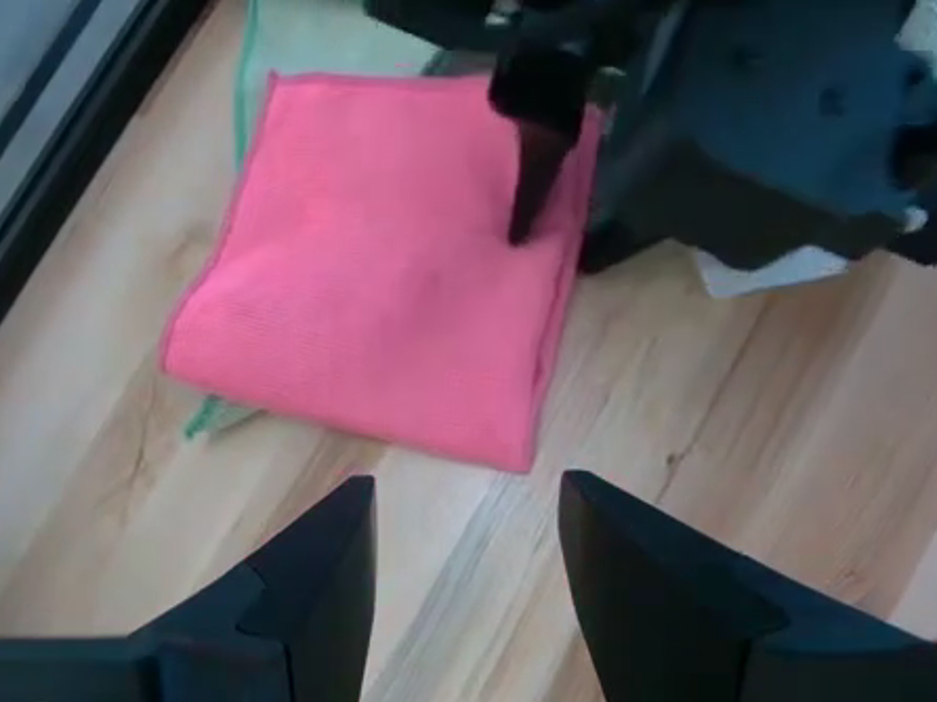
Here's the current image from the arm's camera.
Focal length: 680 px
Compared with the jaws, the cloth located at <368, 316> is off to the left.
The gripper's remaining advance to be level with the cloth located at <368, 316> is 16.5 cm.
